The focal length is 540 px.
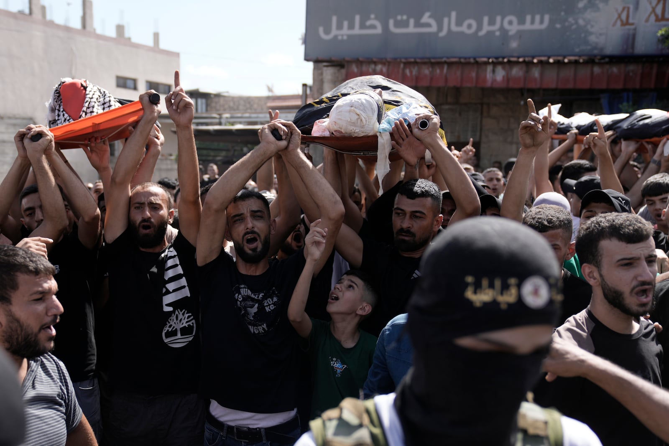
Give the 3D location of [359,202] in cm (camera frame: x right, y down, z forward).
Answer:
(25, -20, 524)

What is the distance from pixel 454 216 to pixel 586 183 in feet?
6.32

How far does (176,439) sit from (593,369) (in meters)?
2.47

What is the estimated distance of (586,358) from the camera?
66.4 inches

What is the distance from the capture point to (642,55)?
10.5 m

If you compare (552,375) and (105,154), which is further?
(105,154)

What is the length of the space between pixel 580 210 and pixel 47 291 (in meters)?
3.36

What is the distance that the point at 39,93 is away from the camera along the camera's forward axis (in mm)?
24984

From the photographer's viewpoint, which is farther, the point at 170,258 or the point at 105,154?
the point at 105,154

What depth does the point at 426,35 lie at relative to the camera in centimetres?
1175

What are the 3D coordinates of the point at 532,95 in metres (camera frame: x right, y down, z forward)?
(4.42, -2.83, 11.98)

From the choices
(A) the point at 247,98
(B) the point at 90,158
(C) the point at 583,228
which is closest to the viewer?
(C) the point at 583,228

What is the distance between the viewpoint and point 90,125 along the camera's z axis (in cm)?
369

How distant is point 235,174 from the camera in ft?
9.78

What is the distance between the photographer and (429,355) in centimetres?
113

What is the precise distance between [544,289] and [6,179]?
355cm

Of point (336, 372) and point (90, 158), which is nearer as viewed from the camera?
point (336, 372)

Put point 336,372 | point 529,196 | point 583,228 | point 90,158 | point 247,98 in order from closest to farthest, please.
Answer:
point 583,228 < point 336,372 < point 90,158 < point 529,196 < point 247,98

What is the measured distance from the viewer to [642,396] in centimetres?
171

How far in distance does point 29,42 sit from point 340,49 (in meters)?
19.3

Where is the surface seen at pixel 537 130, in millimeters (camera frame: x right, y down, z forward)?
(1230, -564, 3264)

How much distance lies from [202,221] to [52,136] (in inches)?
46.5

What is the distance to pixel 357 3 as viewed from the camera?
12.0 metres
